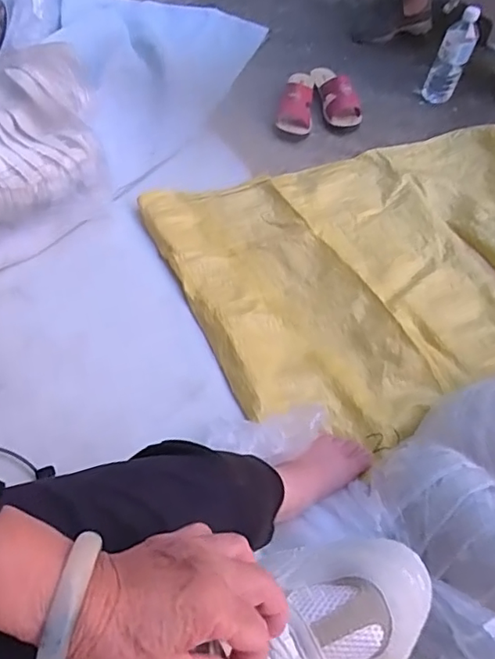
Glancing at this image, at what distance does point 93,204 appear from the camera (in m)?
0.999

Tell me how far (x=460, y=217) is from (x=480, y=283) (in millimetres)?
161

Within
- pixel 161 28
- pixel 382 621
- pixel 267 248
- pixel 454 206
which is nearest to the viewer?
pixel 382 621

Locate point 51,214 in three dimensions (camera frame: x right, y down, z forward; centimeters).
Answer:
(-36.3, -21.4, 99.6)

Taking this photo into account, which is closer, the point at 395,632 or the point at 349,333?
the point at 395,632

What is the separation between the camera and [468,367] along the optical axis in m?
0.932

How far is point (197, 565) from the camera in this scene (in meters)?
0.282

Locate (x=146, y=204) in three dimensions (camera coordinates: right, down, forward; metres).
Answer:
(-0.195, -0.240, 1.056)

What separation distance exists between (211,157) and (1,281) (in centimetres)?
51.7

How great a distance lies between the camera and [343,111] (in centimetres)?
130.2

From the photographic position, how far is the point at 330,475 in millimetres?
787

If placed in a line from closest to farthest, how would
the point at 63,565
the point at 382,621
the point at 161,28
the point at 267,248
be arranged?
the point at 63,565 < the point at 382,621 < the point at 267,248 < the point at 161,28

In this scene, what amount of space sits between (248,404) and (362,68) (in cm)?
108.7

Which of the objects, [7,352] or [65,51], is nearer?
[7,352]

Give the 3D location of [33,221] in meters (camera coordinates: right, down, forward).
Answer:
(-0.396, -0.201, 0.994)

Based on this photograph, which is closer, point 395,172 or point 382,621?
point 382,621

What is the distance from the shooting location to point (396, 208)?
1164 millimetres

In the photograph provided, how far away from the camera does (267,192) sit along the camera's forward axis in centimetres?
113.9

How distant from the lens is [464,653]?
64.3 cm

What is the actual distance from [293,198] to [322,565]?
0.871m

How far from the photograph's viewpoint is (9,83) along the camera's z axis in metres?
0.972

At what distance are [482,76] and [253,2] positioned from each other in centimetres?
70.9

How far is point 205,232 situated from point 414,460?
1.855 feet
